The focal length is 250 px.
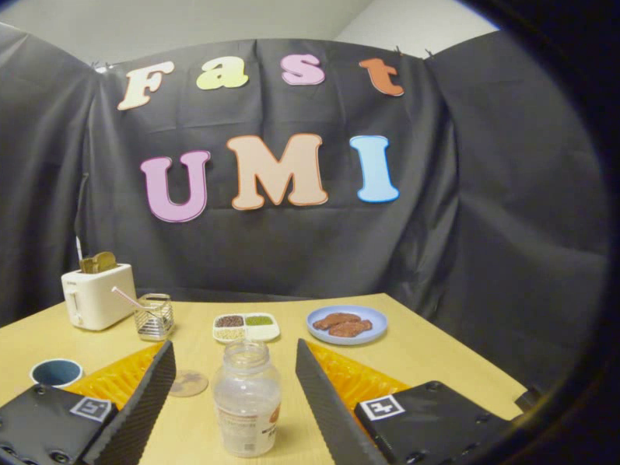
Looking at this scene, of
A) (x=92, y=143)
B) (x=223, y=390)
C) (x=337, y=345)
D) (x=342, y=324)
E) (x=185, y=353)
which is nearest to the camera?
(x=223, y=390)

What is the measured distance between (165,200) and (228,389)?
934 mm

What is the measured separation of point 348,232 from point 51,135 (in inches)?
54.75

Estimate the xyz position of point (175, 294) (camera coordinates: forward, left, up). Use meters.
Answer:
(0.894, 0.531, -0.288)

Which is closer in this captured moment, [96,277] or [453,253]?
[96,277]

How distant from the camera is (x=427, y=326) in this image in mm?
546

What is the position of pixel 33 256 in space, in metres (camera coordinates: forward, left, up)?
(0.545, 1.054, -0.094)

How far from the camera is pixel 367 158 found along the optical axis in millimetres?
923

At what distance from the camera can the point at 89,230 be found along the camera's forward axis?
0.852 m

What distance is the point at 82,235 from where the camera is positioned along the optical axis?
2.735ft

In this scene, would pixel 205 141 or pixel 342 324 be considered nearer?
pixel 342 324

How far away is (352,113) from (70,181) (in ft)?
4.294

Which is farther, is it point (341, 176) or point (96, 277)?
point (341, 176)

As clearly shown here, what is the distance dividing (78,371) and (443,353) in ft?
2.068

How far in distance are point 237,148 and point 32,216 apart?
92.1cm

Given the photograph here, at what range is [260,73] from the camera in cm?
91.8

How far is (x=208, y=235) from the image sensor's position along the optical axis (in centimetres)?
89.9

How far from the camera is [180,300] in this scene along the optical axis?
895 millimetres

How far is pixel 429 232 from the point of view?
2.928 ft

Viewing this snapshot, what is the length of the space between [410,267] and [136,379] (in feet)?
3.106

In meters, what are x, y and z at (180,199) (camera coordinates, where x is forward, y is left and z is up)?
(0.891, 0.492, 0.155)

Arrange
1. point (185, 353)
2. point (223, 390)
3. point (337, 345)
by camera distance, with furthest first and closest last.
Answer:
point (337, 345) > point (185, 353) > point (223, 390)

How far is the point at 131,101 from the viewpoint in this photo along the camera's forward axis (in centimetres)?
88.2
